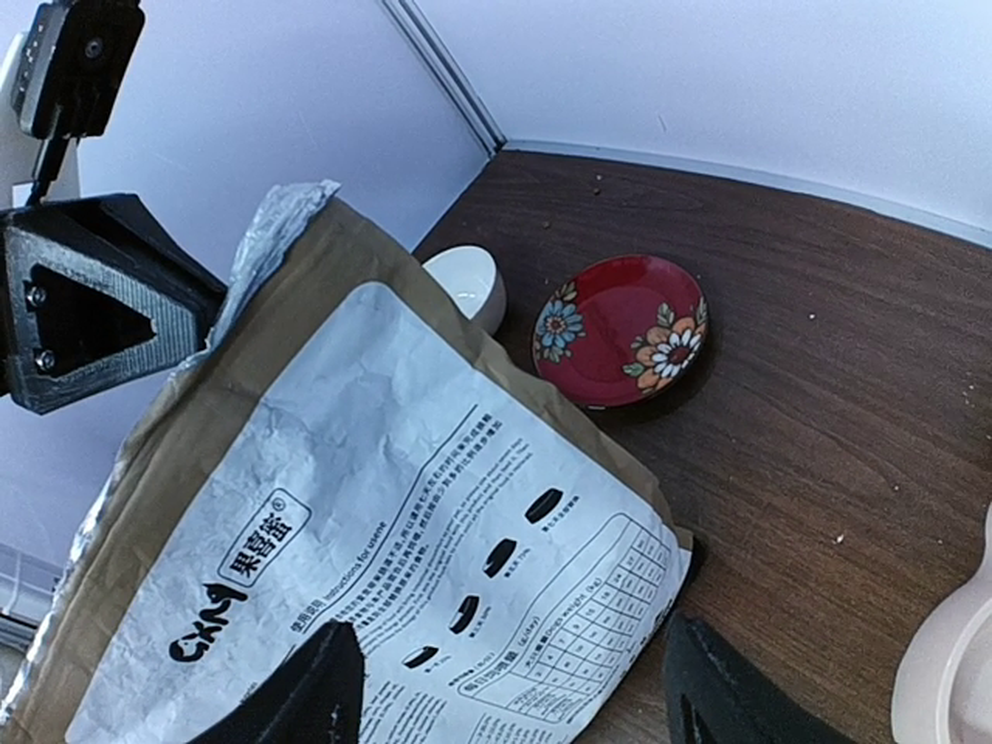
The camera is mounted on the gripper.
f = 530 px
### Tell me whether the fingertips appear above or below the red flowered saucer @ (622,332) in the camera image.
below

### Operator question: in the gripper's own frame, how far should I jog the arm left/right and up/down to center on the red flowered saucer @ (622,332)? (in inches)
right by 3.9, down by 2.5

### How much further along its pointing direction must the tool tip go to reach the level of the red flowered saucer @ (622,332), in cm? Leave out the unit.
36.3

